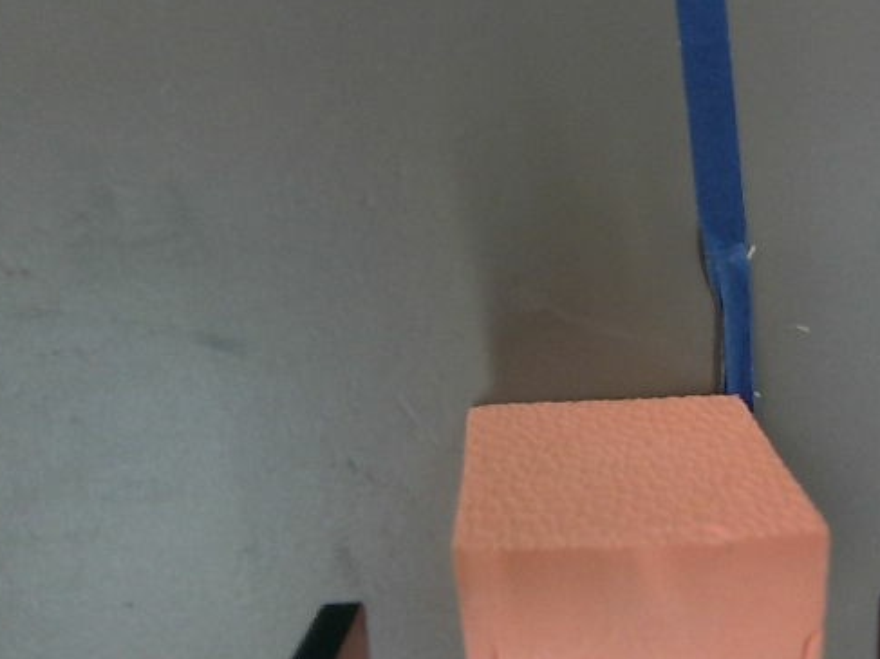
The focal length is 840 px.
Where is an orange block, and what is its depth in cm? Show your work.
Pixel: (642, 547)
Opposite edges: (456, 571), (824, 571)
Size in the image = 824 − 456 = 368 px
Real size ≈ 5.7 cm
Depth = focal length × real size ÷ size in the image = 840 × 5.7 ÷ 368 = 13.0 cm
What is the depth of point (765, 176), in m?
0.17
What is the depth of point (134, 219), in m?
0.17
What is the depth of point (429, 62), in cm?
16.5
